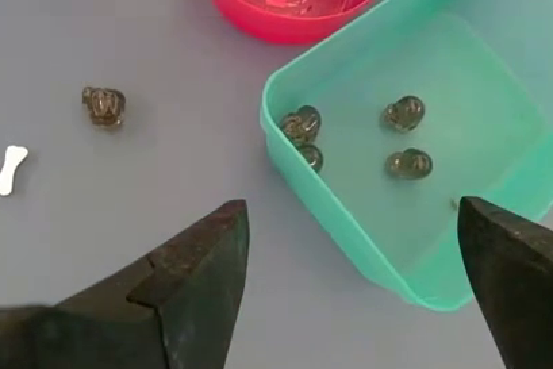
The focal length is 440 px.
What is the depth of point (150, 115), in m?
0.241
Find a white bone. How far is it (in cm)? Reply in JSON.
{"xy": [16, 152], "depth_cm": 21.9}
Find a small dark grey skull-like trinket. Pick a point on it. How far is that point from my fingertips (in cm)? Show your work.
Where the fingertips would meet: pixel (351, 224), depth ~ 10.9 cm
Small dark grey skull-like trinket: pixel (103, 99), depth ~ 22.7 cm
Ahead = object depth - fingertip depth = 22.7 - 10.9 = 11.8 cm
Right of the fingertips ~ -11.7 cm
Down from the fingertips ~ -4.5 cm
Total distance = sqrt(ahead**2 + right**2 + down**2) = sqrt(11.8**2 + (-11.7)**2 + (-4.5)**2) = 17.2 cm
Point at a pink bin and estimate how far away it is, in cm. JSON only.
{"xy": [299, 2], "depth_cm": 27.7}
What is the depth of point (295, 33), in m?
0.247
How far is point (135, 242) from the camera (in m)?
0.221
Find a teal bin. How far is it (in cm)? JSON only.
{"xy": [486, 41], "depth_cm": 29.7}
